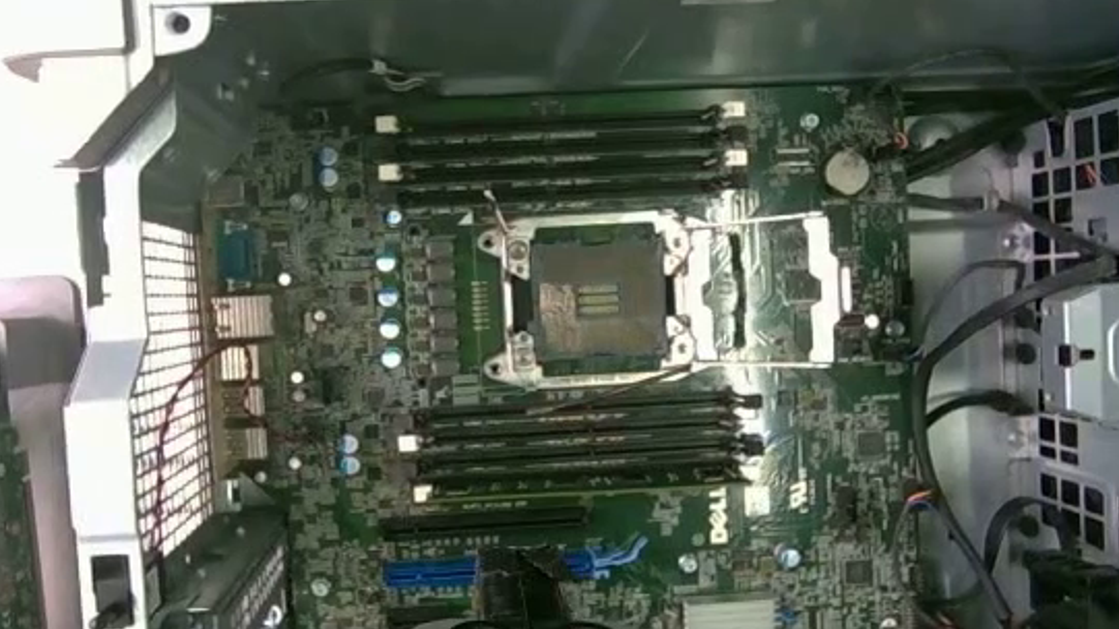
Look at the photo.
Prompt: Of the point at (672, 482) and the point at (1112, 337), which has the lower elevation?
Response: the point at (672, 482)

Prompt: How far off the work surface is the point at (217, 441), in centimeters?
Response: around 4.3 cm

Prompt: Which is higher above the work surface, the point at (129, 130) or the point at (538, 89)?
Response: the point at (129, 130)

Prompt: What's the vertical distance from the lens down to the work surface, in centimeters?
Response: around 37.1 cm

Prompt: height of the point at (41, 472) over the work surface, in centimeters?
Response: around 0.0 cm

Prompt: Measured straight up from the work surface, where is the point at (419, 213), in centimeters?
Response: around 1.5 cm

